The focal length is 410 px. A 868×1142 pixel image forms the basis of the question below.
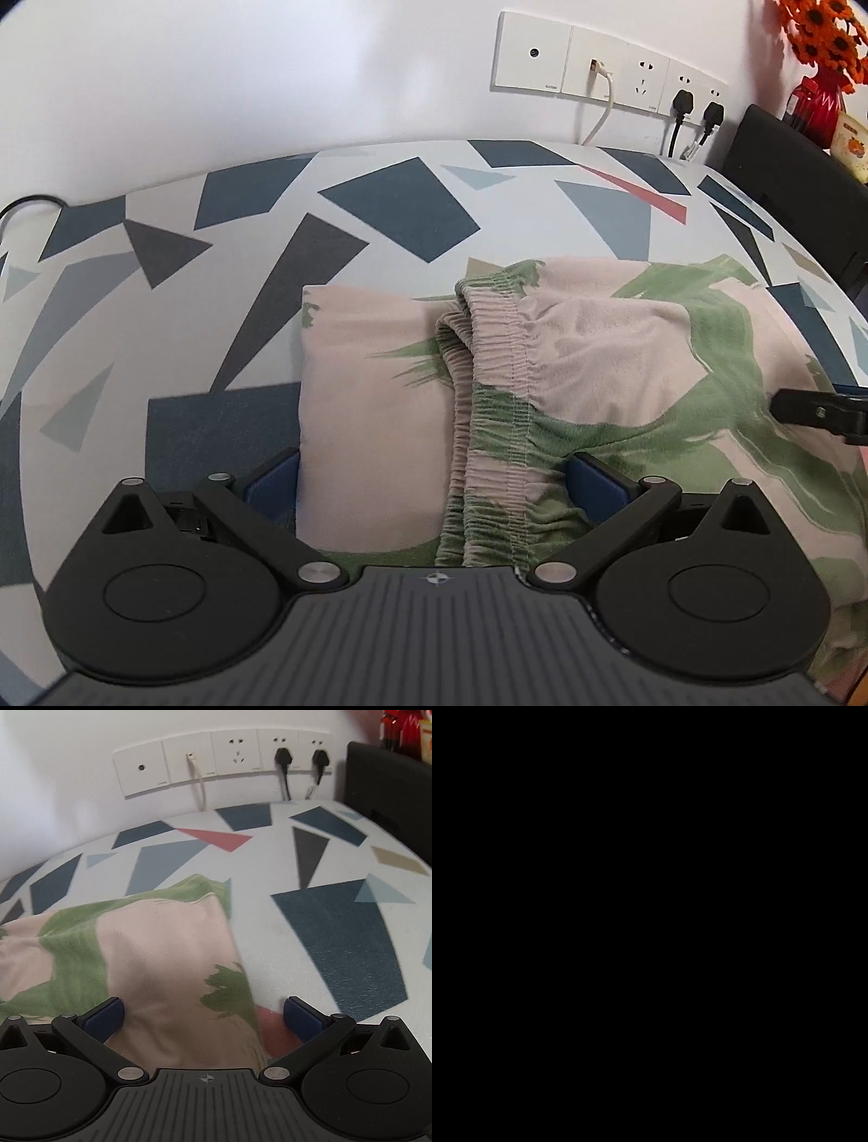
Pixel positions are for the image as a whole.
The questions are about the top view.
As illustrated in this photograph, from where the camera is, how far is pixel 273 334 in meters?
0.200

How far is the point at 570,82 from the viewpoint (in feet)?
1.219

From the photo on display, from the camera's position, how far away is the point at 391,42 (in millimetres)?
296

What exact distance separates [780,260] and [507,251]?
0.360m

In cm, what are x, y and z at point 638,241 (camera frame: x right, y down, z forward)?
(16.6, -9.7, 29.5)

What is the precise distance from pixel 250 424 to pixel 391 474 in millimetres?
72

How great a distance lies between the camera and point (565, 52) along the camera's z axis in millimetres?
341

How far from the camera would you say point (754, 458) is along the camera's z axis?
14.5cm

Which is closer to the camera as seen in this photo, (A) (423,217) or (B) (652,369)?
(B) (652,369)

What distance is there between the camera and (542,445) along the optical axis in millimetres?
140

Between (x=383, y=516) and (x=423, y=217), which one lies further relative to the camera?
(x=423, y=217)

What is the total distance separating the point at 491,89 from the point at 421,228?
0.750ft

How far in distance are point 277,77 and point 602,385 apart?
370 millimetres

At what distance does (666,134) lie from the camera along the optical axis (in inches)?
17.99

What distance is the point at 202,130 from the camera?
0.970ft

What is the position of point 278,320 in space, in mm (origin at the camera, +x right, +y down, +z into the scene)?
(-84, -21, 207)

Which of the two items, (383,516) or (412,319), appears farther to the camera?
(412,319)
